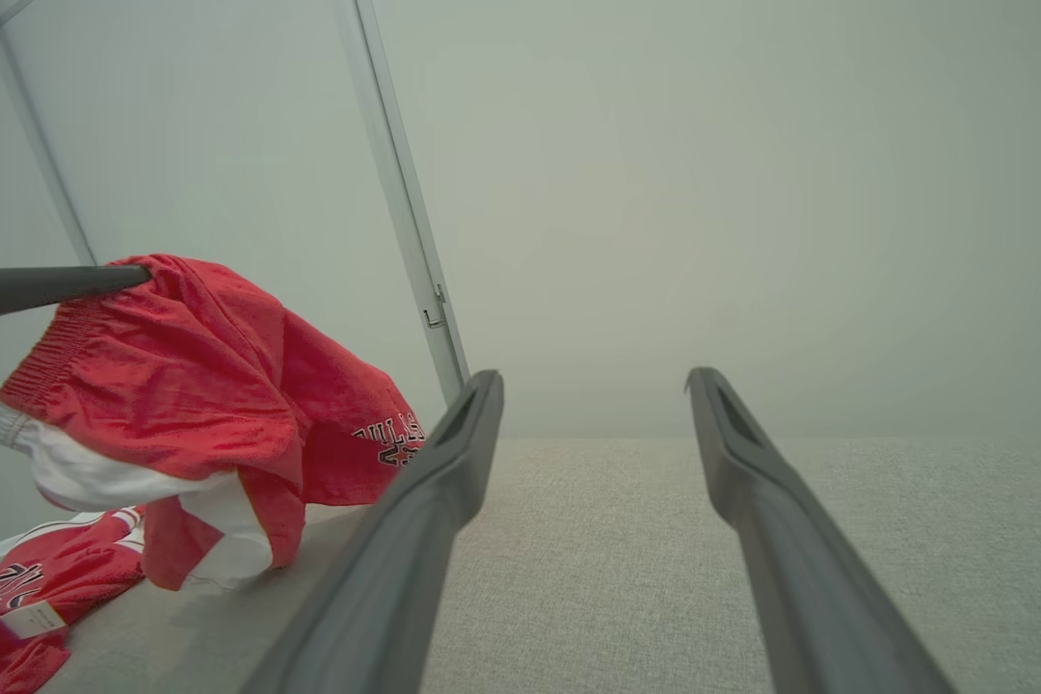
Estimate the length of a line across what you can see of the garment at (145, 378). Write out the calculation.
True span ≈ 16.5 cm
Edges: (58, 309), (304, 506)
Apparent span = √((304 − 58)² + (506 − 309)²) = 315 px
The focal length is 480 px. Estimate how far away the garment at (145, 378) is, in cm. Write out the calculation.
Depth = focal length × true span ÷ apparent span = 480 × 16.5 ÷ 315 = 25.1 cm
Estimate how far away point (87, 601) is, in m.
0.346
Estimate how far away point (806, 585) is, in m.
0.062
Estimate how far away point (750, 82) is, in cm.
54.6
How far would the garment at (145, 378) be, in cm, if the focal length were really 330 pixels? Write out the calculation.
Depth = focal length × true span ÷ apparent span = 330 × 16.5 ÷ 315 = 17.3 cm
